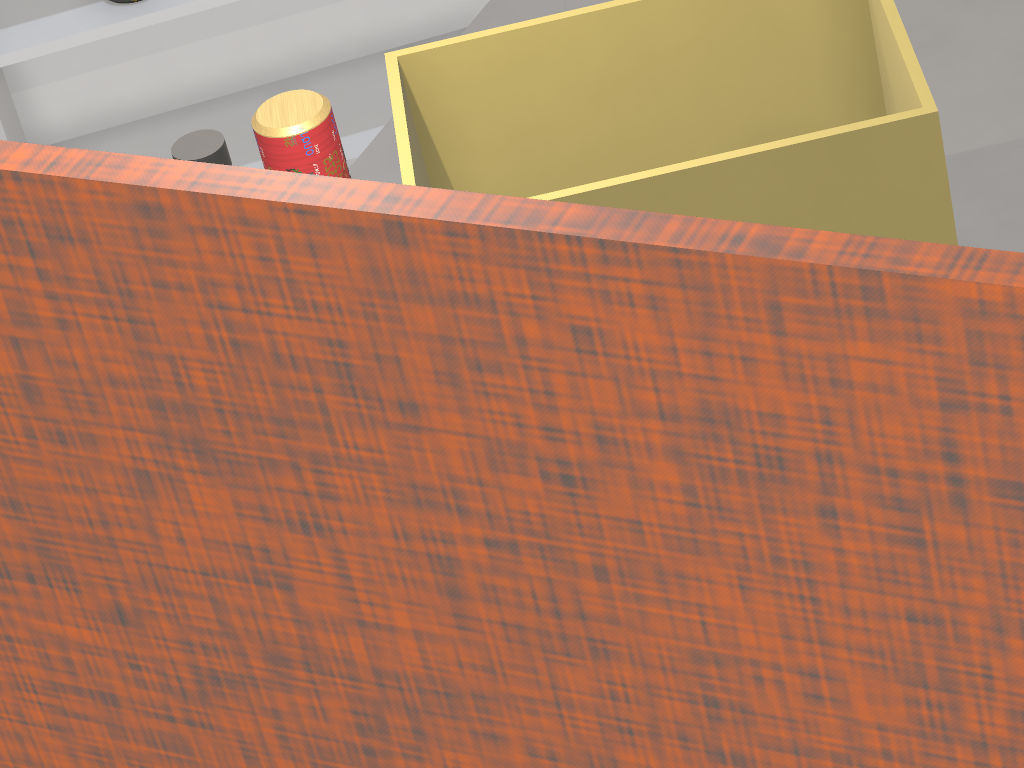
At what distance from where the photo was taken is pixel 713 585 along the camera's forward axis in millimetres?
1338

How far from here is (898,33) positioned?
1.877m

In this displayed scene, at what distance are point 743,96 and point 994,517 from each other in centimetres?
80.4

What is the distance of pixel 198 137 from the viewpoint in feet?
5.851

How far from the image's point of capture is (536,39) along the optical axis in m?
1.974

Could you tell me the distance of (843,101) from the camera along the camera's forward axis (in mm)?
2022

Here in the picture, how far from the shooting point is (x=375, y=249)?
1.304 metres

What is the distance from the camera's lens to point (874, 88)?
2019 mm

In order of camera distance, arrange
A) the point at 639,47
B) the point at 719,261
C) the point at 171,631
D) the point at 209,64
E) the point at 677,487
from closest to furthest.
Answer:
1. the point at 719,261
2. the point at 677,487
3. the point at 171,631
4. the point at 639,47
5. the point at 209,64

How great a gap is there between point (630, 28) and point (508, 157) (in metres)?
0.114

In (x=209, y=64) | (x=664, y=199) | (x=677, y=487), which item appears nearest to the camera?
(x=677, y=487)

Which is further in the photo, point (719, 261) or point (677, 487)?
point (677, 487)

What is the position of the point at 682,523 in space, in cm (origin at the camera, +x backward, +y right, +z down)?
(-132.3, 6.9, 5.6)

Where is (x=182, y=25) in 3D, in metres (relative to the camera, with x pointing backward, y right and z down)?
(-3.679, -0.371, -0.403)

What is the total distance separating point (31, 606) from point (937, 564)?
1.621 ft

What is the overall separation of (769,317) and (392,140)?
1.114m

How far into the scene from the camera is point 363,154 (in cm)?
231.2

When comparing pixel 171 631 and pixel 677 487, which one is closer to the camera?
pixel 677 487

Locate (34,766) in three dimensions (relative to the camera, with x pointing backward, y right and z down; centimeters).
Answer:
(-165.3, -24.1, 19.3)

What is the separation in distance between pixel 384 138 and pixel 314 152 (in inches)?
8.58

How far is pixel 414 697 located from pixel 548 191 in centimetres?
62.4

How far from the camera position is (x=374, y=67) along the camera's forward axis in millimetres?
3721
